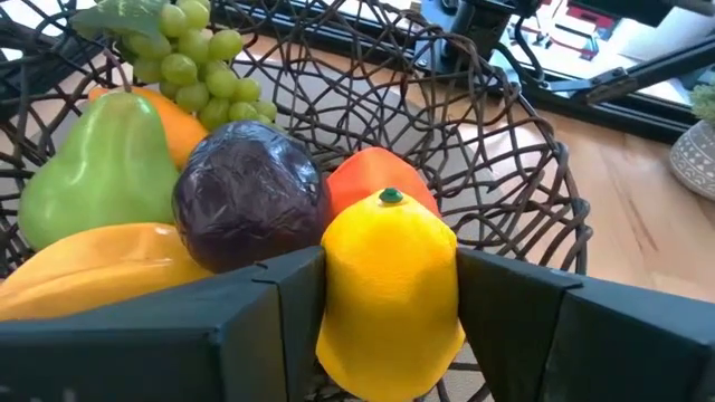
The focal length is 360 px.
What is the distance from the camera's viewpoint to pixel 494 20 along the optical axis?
381mm

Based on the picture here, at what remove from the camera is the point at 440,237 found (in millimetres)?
109

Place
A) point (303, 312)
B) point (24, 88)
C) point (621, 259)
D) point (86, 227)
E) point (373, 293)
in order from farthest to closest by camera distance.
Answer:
point (621, 259) → point (24, 88) → point (86, 227) → point (373, 293) → point (303, 312)

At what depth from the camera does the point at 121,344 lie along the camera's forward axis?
0.038 metres

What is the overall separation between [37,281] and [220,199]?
6.9 cm

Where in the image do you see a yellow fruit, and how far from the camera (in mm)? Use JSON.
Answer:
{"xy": [91, 251], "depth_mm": 135}

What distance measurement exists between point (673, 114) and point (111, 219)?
587mm

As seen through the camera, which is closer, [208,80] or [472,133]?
[208,80]

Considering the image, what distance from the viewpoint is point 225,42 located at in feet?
0.749

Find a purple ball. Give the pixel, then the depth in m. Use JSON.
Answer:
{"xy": [247, 195], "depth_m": 0.127}

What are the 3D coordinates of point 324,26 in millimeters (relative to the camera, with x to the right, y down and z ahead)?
(-40, -200, 405)

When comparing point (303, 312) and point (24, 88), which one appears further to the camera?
point (24, 88)

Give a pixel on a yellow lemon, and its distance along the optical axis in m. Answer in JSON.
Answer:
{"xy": [390, 278], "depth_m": 0.102}

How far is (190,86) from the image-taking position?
0.224 m

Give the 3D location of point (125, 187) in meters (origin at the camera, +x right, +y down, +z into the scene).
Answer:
(-0.109, -0.008, 0.166)

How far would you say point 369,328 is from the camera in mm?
107

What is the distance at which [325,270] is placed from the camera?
0.360 feet

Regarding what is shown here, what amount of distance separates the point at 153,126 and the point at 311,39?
26.4 centimetres

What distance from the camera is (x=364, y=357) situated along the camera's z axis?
111mm

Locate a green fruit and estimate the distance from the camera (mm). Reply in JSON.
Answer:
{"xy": [91, 168], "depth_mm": 165}
